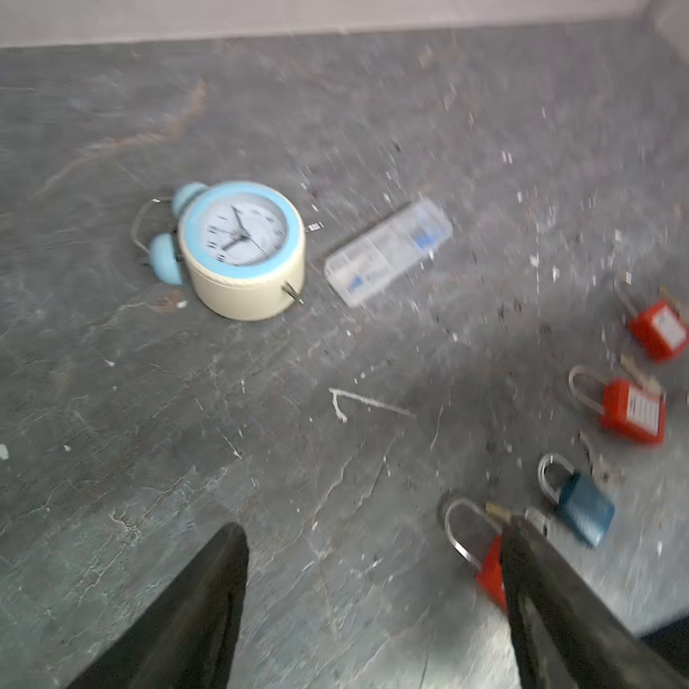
From the jaws, how far left or right is the blue padlock at (583, 506)? (Unit: centimetres)

15.9 right

If I want the jaws centered on the alarm clock at (235, 240) vertically in the wrist view, how far up or down do I go? (Unit: centimetres)

1.9 up

sideways offset the alarm clock at (235, 240) vs gripper
(Unit: centimetres)

9.1 left

Work out how far left or right the red padlock at (487, 577) is from the claw. (Unit: centimetres)

7.7 right

How far ahead, along the approach direction, is the alarm clock at (235, 240) from the gripper fingers? (Unit: centimetres) Just the number.

20.0

What forward distance along the gripper's axis separates the fingertips from the red padlock at (487, 577)? (Unit: centimetres) Just the number.

9.5

How far forward until the jaws are level with the blue padlock at (583, 506)? (Unit: centimetres) Just the number.

13.8

